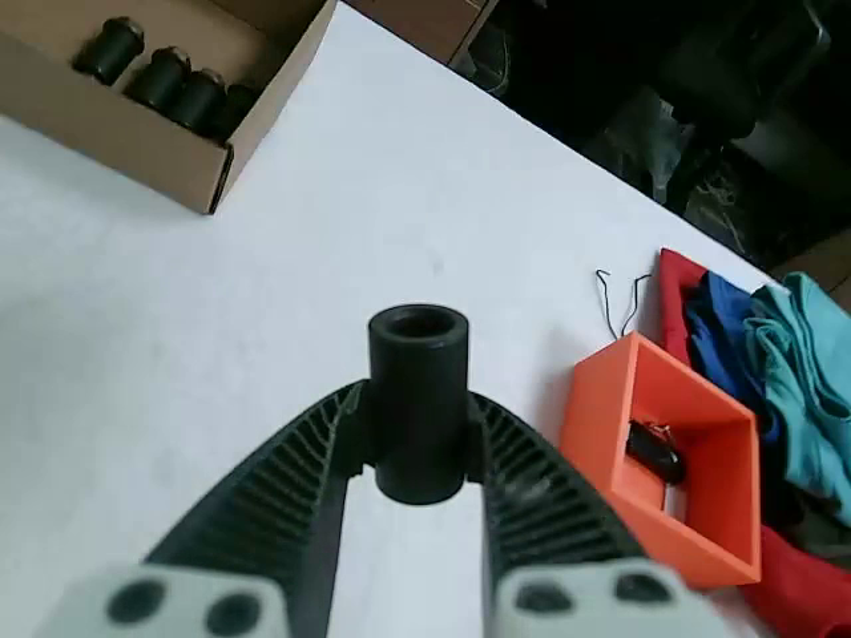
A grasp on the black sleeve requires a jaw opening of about 2.1 centimetres.
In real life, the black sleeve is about 4.4 centimetres long.
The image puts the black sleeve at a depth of 12.2 centimetres.
